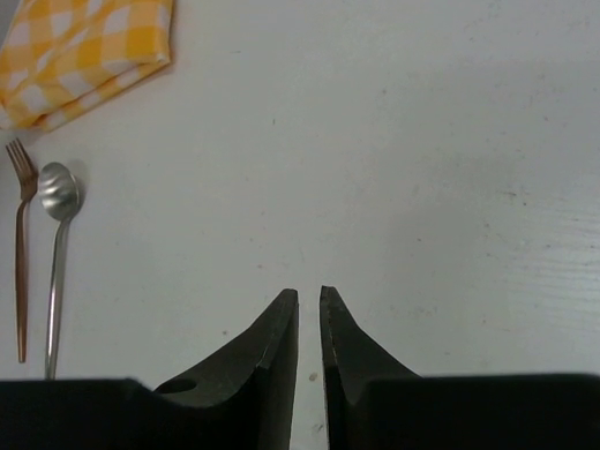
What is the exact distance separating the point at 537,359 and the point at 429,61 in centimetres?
17.7

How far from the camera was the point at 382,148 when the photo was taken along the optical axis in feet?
0.895

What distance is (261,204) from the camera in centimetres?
30.8

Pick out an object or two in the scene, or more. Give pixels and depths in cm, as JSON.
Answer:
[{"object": "fork", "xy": [20, 261], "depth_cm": 43.0}, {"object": "spoon", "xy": [58, 194], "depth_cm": 40.2}, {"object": "cloth", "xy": [81, 28], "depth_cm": 43.8}]

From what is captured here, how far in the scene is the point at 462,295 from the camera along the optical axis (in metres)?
0.227

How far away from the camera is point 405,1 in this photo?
0.957 feet

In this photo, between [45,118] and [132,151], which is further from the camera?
[45,118]

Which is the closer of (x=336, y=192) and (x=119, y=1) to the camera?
(x=336, y=192)

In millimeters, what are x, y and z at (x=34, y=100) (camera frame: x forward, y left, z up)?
(439, 247, 115)

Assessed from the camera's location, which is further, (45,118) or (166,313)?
(45,118)

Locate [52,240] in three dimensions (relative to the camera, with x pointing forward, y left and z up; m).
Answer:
(0.421, 0.222, -0.014)

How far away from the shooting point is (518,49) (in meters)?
0.246

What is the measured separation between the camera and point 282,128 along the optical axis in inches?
12.48

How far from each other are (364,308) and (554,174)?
4.72 inches

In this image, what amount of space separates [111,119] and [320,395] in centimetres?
31.5

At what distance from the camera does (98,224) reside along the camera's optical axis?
1.288ft

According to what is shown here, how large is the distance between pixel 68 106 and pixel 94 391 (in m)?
0.476

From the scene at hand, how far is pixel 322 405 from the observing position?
24.9cm
